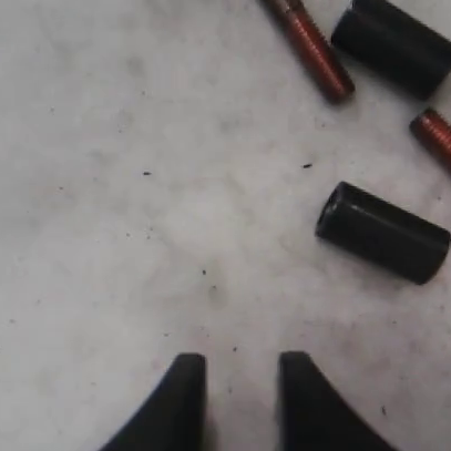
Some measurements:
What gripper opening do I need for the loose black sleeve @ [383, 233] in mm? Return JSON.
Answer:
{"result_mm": 17}
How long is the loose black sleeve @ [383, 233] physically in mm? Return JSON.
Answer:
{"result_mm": 36}
